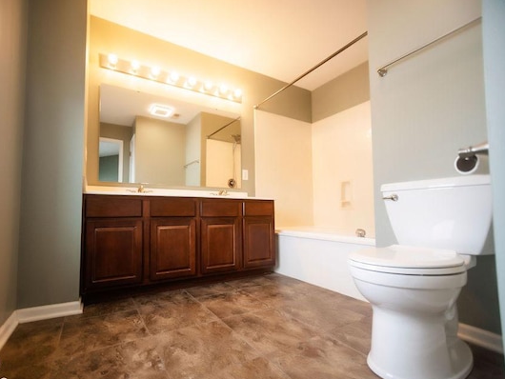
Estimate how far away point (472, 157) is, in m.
1.12
